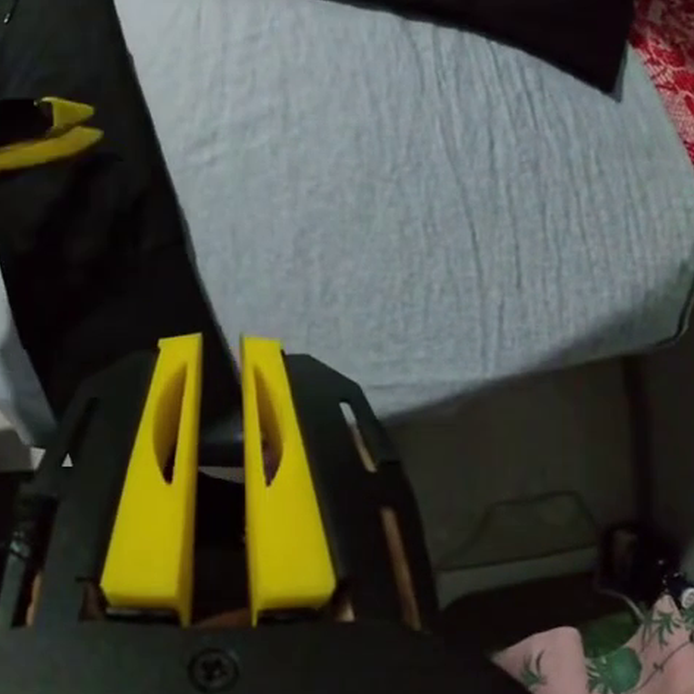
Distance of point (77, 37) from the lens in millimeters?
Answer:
about 350 mm
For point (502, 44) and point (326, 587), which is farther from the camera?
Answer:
point (502, 44)
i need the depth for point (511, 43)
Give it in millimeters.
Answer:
about 267 mm
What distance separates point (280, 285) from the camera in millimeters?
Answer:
about 272 mm
